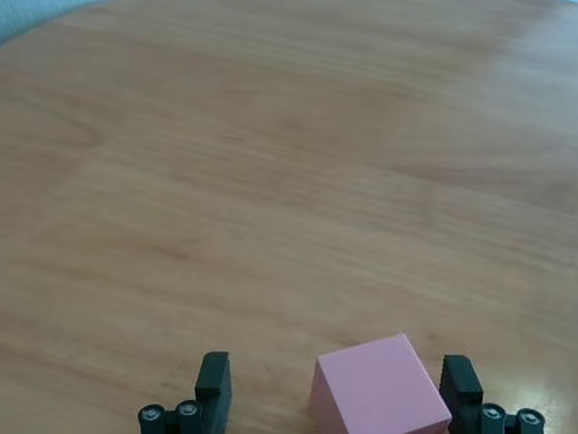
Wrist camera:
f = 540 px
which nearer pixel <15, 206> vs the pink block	pink block
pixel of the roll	not found
